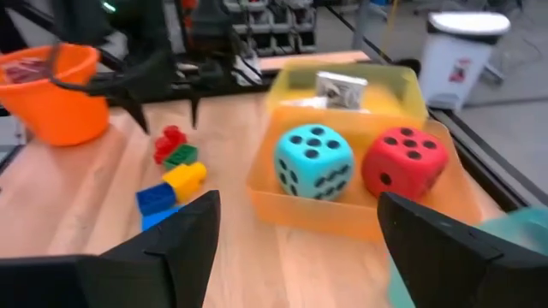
Input: To crop this photo so the red die at pixel (403, 161) stays in but the cyan die at pixel (312, 161) is cut off, which side should I trim from, right or left?
Output: Left.
Input: On which side should I place a label so it stays clear of the red die at pixel (403, 161), left or right?
Output: Left.
